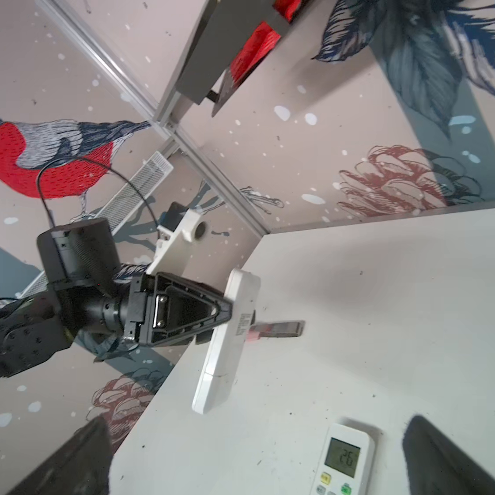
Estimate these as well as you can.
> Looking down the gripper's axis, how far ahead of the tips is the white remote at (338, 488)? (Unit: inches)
Approximately 4.2 inches.
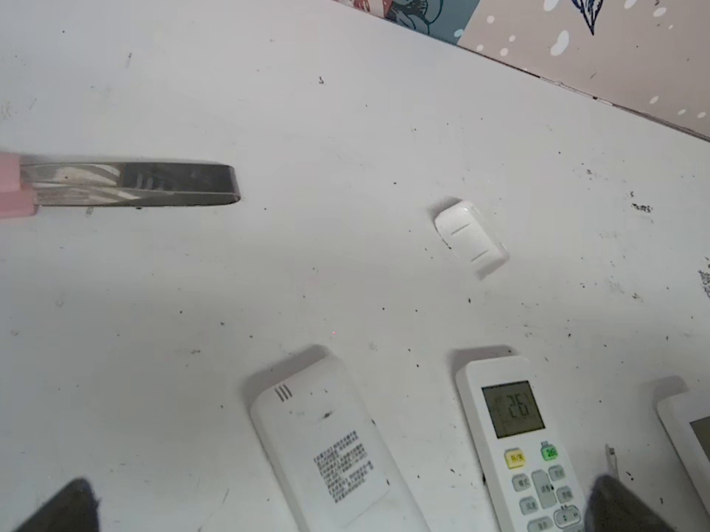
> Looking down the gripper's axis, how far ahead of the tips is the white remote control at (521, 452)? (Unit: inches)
Approximately 5.2 inches.
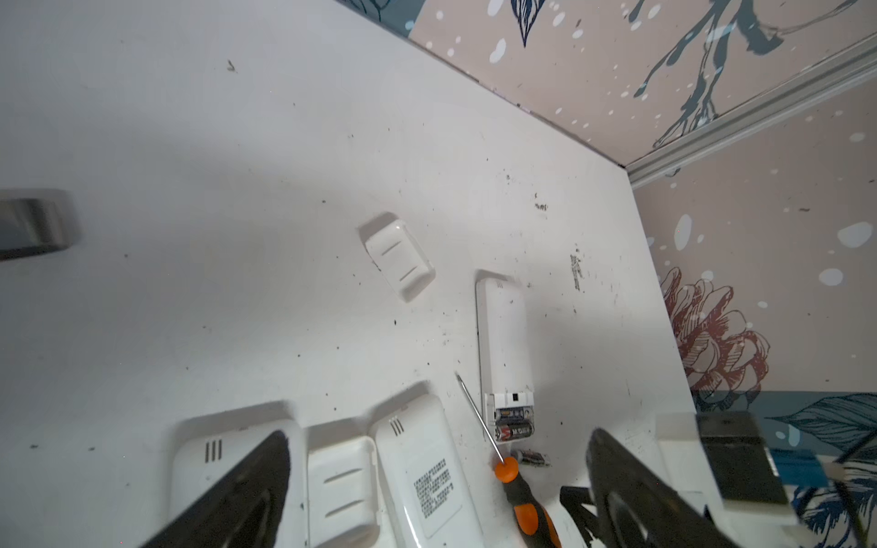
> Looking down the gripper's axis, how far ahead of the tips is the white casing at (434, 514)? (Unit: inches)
Approximately 1.8 inches.
